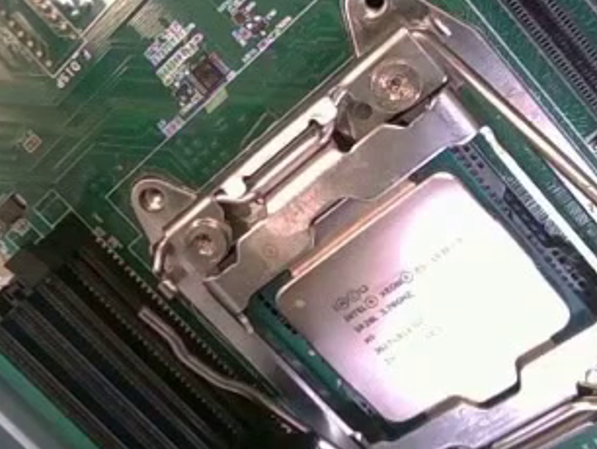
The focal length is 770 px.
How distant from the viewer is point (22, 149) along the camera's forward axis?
0.15 m

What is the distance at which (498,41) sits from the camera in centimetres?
13.2

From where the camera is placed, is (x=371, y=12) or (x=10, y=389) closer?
(x=371, y=12)

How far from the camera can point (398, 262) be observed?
142mm

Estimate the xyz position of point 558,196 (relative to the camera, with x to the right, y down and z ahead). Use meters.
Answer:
(0.045, -0.005, 0.139)

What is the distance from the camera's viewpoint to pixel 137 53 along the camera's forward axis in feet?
0.46

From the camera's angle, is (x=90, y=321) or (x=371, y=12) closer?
(x=371, y=12)

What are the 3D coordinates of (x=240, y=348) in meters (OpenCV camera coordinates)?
(-0.012, 0.026, 0.159)

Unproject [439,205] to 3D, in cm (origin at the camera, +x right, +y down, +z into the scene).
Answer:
(2.4, -0.3, 13.7)

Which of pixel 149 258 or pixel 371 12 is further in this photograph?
pixel 149 258

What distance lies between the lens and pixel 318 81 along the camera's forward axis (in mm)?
139

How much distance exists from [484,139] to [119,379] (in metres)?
0.09

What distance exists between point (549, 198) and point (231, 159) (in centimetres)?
5.7

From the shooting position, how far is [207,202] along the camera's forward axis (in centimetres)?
14.5

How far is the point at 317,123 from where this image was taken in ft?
0.44

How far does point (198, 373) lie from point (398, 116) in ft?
0.23

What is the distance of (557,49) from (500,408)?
2.68 inches

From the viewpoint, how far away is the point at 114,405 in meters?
0.17

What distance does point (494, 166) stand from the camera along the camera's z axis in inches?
5.34
